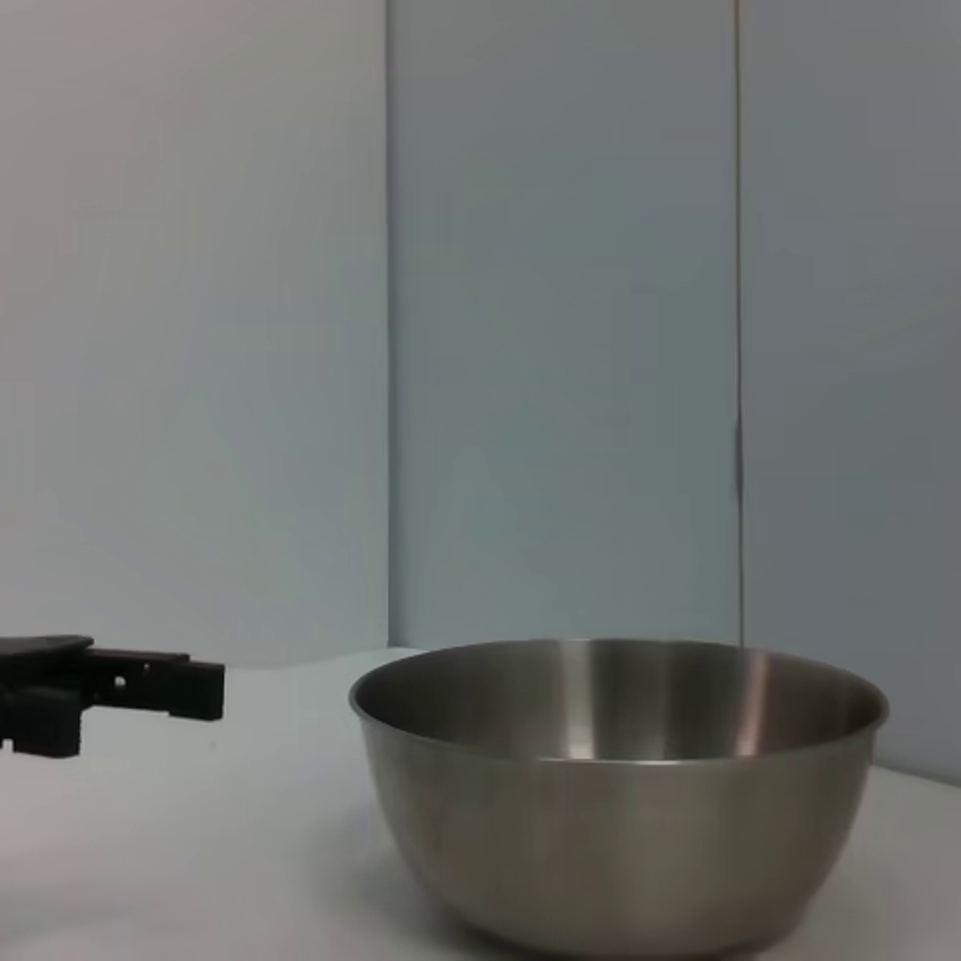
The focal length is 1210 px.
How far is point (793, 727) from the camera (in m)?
0.528
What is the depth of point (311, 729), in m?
0.805
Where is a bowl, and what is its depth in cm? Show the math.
Pixel: (609, 799)
Edges: (379, 797), (859, 797)
Apparent size = 859 - 379 = 480 px
True size: about 17.6 cm
Distance from the camera = focal length * true size / apparent size = 1210 * 17.6 / 480 = 44.4 cm
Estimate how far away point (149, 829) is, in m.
0.606
